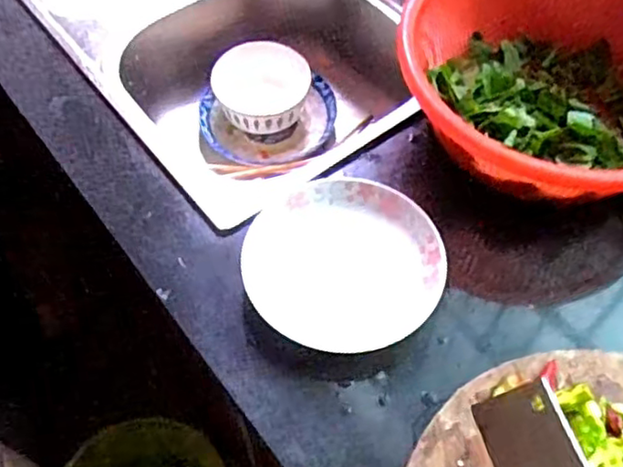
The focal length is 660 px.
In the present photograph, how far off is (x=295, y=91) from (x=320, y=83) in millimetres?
69

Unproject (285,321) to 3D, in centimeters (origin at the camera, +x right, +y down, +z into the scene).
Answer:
(-2.2, 7.3, 54.3)

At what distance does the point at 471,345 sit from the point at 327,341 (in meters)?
0.125

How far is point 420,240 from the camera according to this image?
1.960 ft

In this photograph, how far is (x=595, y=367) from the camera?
524 millimetres

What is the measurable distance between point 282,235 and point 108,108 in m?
0.265

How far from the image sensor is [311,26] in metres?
0.881

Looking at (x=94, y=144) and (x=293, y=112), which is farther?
(x=293, y=112)

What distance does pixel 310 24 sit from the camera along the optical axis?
0.880 metres

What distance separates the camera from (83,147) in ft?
2.234

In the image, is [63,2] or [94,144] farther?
[63,2]

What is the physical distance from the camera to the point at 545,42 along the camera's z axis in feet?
2.390

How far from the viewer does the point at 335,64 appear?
0.899 metres

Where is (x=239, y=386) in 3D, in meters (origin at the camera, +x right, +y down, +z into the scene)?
(-0.059, 0.125, 0.539)

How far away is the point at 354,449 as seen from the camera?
1.703 ft

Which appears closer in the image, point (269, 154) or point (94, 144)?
point (94, 144)

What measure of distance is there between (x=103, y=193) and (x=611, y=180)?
46.8 centimetres

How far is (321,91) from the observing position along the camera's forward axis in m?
0.912

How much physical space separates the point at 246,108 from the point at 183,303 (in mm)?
340

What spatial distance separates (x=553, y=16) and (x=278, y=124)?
1.134ft

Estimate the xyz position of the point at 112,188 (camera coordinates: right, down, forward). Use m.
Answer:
(-0.197, -0.045, 0.652)

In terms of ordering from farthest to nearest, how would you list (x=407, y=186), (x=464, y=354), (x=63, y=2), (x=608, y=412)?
(x=63, y=2) → (x=407, y=186) → (x=464, y=354) → (x=608, y=412)

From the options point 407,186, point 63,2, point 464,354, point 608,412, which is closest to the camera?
point 608,412
